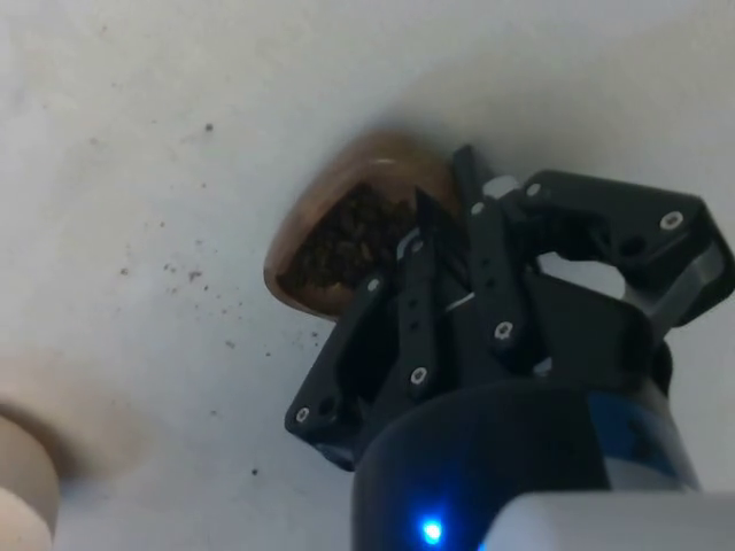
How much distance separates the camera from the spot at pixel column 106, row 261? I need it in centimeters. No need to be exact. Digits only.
33
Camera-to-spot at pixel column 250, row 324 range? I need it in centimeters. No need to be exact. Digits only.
35
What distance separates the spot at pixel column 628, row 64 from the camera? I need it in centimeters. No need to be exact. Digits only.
25
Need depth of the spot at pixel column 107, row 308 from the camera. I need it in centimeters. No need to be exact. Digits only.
35
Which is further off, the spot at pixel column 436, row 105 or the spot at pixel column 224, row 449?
spot at pixel column 224, row 449
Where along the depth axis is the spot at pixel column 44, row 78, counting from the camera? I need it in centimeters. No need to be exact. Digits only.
27
